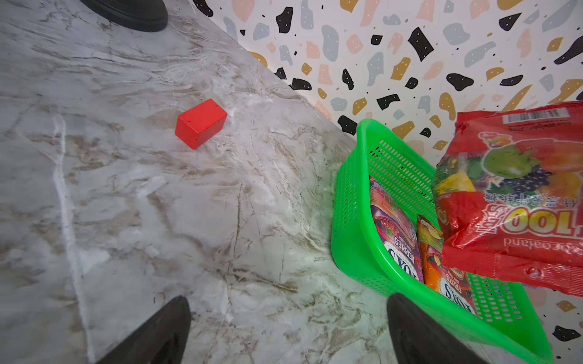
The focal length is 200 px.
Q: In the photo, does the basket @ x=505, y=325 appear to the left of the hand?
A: no
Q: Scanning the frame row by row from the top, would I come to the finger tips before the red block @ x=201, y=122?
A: No.
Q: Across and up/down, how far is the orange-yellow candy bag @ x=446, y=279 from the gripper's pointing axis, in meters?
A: The gripper should go 0.238 meters right and 0.164 meters down.
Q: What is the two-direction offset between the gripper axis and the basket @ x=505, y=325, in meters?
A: The alignment correction needed for the basket @ x=505, y=325 in the end effector's frame is 0.340 meters right and 0.233 meters down.
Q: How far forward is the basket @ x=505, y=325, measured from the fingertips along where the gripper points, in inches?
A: The basket @ x=505, y=325: 5.2 inches.
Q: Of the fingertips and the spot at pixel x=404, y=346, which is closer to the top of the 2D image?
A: The fingertips are closer to the top edge than the spot at pixel x=404, y=346.
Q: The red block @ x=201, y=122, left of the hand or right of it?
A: Going by the photo, left.
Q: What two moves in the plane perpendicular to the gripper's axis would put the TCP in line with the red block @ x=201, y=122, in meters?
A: The sideways and vertical offset from the gripper's axis to the red block @ x=201, y=122 is 0.099 meters left and 0.047 meters up.
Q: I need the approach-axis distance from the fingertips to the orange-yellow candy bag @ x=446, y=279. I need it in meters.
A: Something like 0.154 meters.
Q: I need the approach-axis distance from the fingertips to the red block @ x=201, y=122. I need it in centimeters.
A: 17.9 centimeters along the approach axis.
